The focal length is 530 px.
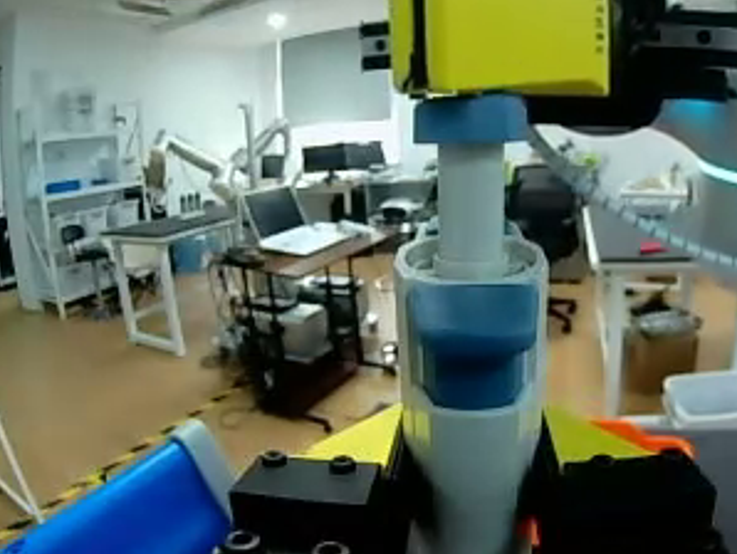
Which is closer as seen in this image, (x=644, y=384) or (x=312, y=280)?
(x=644, y=384)

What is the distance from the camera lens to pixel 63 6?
11.768 feet

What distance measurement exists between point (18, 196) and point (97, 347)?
186.1 centimetres

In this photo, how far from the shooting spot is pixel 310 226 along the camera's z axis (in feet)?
8.446

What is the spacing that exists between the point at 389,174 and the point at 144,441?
13.345ft

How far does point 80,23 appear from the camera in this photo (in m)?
3.994

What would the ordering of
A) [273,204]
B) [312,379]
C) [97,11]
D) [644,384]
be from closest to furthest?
[644,384], [273,204], [312,379], [97,11]

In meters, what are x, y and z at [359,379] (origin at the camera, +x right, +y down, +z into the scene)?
(-0.053, 0.527, 2.668)

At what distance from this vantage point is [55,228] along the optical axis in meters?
3.901

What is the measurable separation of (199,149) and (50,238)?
2102 millimetres

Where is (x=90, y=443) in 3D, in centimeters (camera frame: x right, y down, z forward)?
(-131.7, 79.5, 211.7)

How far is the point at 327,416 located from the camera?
2.317m

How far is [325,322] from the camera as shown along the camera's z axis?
2.847 metres

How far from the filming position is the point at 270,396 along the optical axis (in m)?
2.459

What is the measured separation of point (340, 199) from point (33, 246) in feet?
10.526

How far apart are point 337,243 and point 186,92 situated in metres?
3.964

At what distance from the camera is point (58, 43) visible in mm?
3840

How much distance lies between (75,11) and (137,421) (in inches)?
145.60

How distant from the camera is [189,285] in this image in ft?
15.098

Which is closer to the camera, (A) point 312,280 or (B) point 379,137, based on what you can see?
(A) point 312,280

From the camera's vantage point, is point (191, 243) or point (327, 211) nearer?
point (191, 243)

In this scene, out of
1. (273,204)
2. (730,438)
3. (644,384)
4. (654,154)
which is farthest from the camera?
(654,154)

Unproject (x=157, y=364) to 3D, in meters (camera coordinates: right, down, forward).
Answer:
(-1.294, 0.551, 2.988)
